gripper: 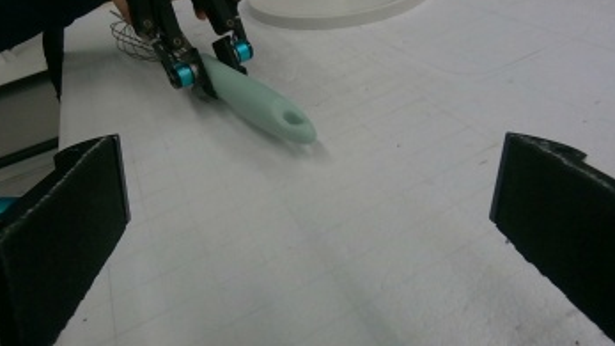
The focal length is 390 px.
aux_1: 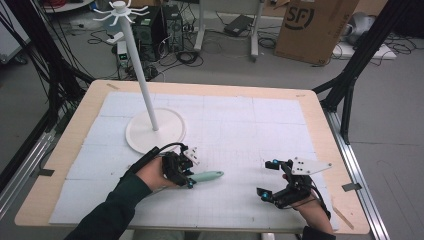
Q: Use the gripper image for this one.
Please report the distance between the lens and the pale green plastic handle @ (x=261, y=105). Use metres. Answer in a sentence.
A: Measured from the camera, the pale green plastic handle @ (x=261, y=105) is 0.238 meters away.
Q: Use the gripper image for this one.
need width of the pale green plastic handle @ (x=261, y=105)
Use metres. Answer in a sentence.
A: A gripper closing on the pale green plastic handle @ (x=261, y=105) needs an opening of about 0.025 meters.
